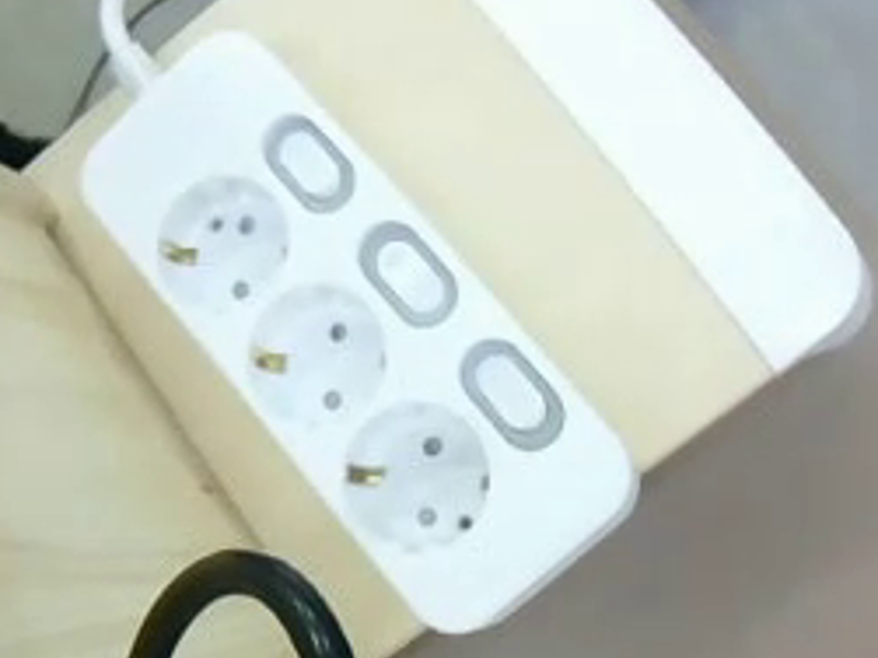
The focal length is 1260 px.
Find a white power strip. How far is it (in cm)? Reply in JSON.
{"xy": [456, 453], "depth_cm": 32.1}
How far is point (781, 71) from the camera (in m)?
1.24
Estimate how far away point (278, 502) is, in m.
0.37
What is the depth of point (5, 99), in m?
1.60
